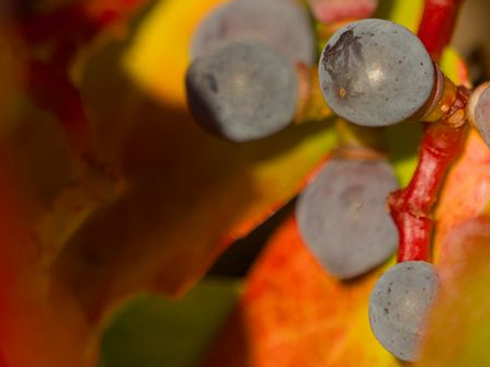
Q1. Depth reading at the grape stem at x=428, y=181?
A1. 113 mm

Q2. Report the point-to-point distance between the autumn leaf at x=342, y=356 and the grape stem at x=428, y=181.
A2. 15 mm

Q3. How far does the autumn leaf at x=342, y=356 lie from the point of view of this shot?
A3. 122 mm

